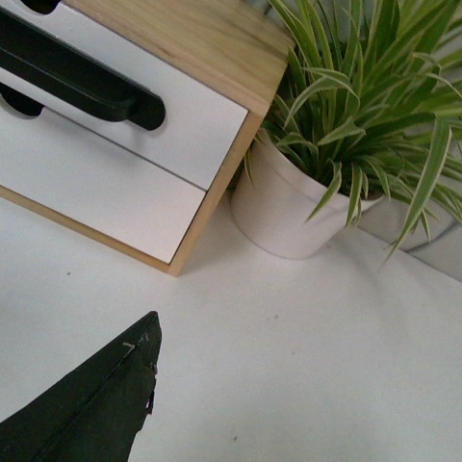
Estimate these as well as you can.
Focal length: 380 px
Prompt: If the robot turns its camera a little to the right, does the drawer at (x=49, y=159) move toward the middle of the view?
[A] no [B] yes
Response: [A] no

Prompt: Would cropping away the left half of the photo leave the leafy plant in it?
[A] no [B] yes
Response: [B] yes

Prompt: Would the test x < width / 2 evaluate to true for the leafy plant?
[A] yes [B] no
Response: [B] no

